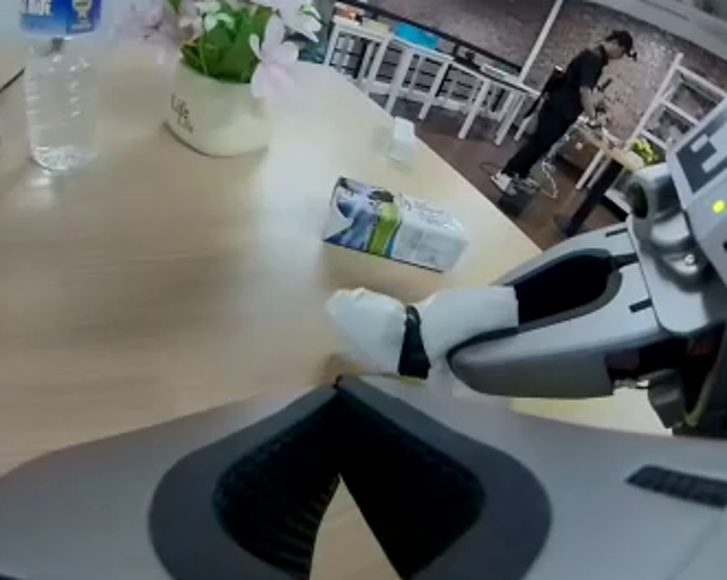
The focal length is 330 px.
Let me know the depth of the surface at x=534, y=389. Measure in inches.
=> 6
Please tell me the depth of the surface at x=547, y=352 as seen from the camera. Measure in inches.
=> 5
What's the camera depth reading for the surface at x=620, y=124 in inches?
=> 134
